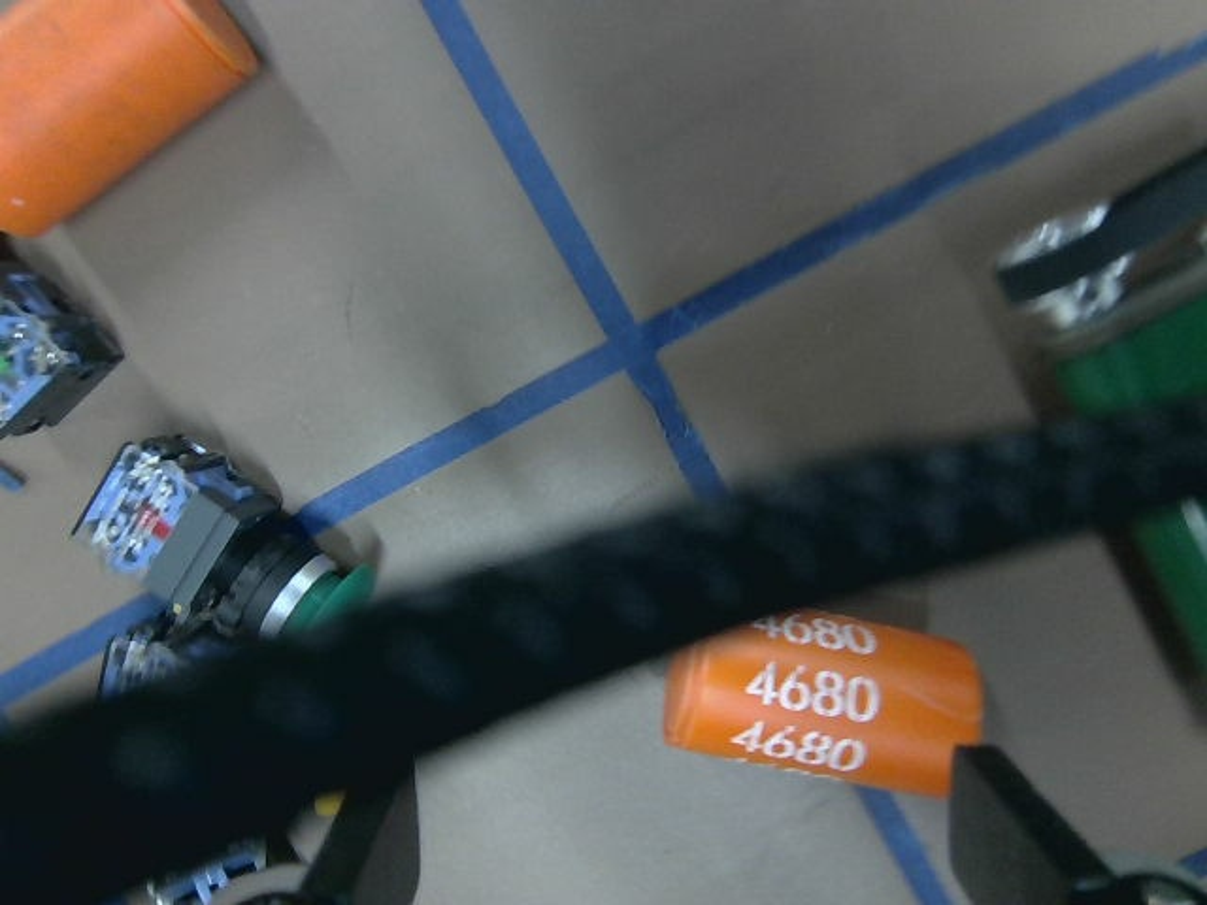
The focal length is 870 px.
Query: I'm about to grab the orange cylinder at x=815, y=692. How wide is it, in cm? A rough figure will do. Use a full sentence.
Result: The real-world width of the orange cylinder at x=815, y=692 is close to 4 centimeters.
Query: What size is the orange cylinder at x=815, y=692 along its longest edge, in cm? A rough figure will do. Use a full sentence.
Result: The estimated length of the orange cylinder at x=815, y=692 is 8 centimeters.
